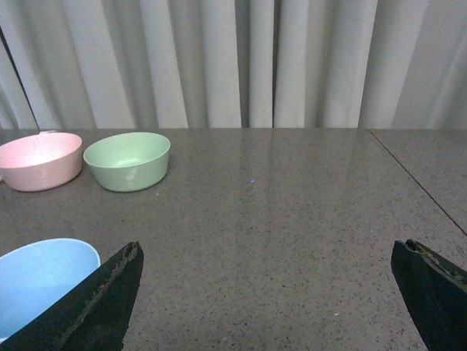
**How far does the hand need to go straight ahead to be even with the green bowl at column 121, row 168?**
In the gripper's forward direction, the gap from the tips to the green bowl at column 121, row 168 measures 263mm.

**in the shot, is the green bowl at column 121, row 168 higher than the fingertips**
Yes.

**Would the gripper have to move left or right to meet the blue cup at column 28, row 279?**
To bring the tool in line with the blue cup at column 28, row 279, nudge it left.

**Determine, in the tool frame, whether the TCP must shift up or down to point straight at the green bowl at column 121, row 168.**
In the end effector's frame, pointing straight at the green bowl at column 121, row 168 requires the gripper to move down.

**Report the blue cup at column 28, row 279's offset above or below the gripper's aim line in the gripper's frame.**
The gripper's vertical error to the blue cup at column 28, row 279, expressed in its own frame, is 94mm down.

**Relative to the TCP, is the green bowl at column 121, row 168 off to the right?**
no

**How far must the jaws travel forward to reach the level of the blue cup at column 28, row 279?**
Along the gripper's pointing direction, the blue cup at column 28, row 279 lies ahead of the fingertips by 70mm.

